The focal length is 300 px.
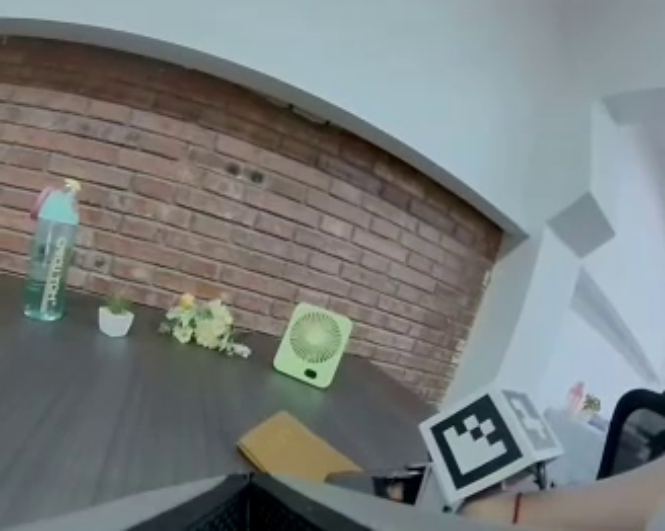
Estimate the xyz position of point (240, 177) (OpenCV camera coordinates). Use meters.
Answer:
(-0.256, -0.262, 0.858)

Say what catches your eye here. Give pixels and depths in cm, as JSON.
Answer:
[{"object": "calculator", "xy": [299, 446], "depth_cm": 32.6}]

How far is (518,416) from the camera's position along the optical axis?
188 millimetres

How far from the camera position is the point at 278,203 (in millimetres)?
918

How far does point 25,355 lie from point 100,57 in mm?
840

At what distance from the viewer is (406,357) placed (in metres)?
1.20

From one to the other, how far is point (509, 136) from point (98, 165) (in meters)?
1.40

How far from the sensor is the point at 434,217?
1.19 m

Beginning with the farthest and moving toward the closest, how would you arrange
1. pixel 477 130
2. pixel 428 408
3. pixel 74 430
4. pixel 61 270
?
pixel 477 130
pixel 428 408
pixel 61 270
pixel 74 430

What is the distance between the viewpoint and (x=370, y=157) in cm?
104.5

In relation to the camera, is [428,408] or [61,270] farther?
[428,408]

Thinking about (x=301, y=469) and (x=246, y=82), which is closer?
(x=301, y=469)

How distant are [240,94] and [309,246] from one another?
1.643 feet

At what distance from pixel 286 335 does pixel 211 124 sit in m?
0.63

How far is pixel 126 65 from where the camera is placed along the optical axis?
68.2 centimetres

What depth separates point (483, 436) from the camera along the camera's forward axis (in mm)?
190

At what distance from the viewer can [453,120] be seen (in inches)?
39.74

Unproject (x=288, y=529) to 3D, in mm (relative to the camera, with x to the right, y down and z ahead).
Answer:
(-9, 77, 69)
